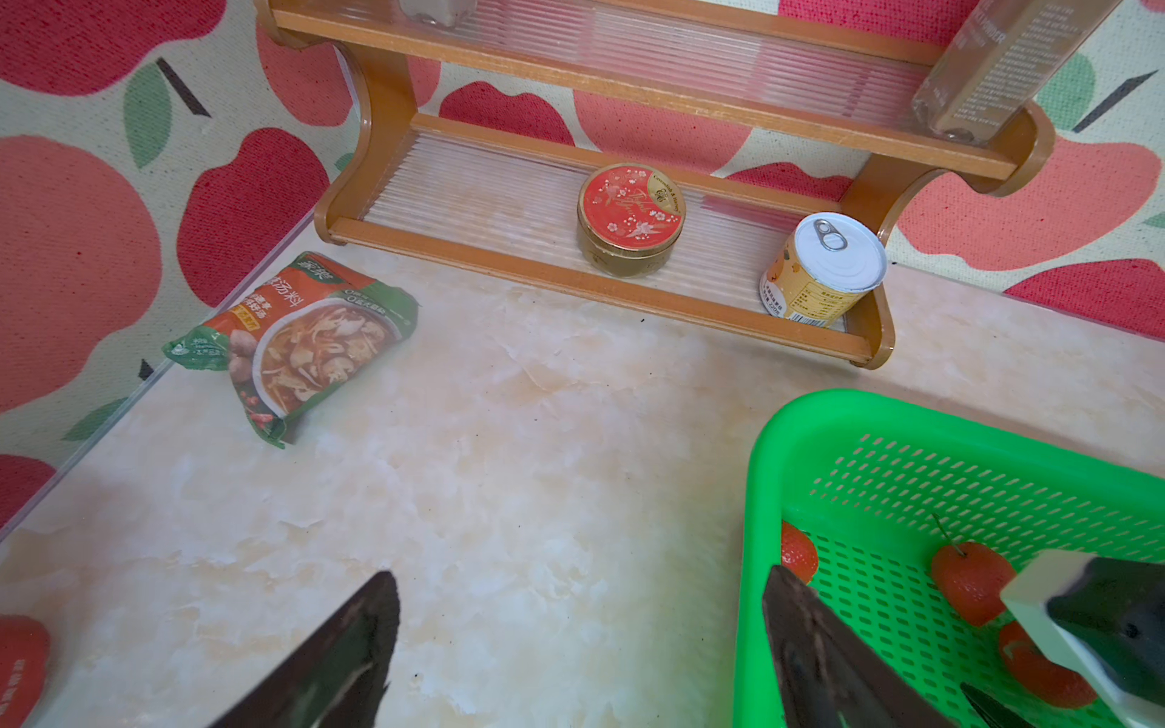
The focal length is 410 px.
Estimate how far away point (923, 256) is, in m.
0.449
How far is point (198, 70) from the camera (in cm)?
32.1
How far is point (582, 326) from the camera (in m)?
0.355
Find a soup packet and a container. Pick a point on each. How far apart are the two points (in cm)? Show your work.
Soup packet: at (321, 320), depth ≈ 31.3 cm
Container: at (633, 210), depth ≈ 36.6 cm
Gap across the image ≈ 26.5 cm
Depth gap = 36.6 - 31.3 = 5.3 cm
Distance = √(gap across the image² + depth gap²) = √(26.5² + 5.3²) = 27.0 cm
